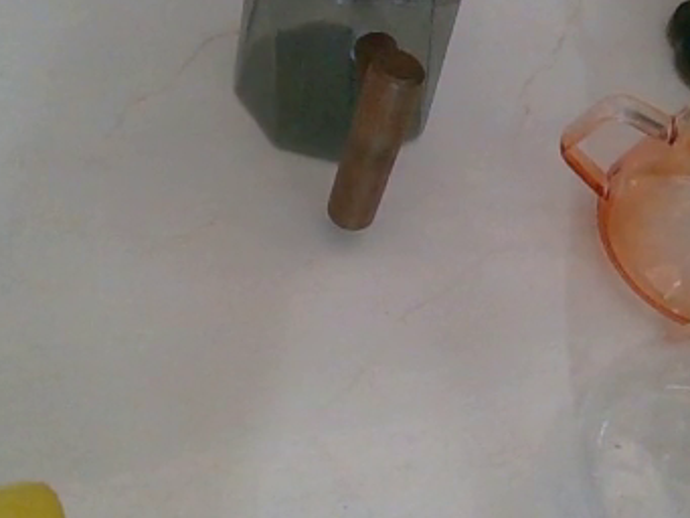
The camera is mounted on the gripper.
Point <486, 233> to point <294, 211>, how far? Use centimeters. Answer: Approximately 8.4 cm.
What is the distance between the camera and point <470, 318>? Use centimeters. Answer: Estimated at 32.6 cm.
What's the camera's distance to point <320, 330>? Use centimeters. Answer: Its depth is about 31.4 cm.
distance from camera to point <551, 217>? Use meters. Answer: Around 0.359 m.
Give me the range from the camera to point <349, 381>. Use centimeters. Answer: Estimated at 30.5 cm.
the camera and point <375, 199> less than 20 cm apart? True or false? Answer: False
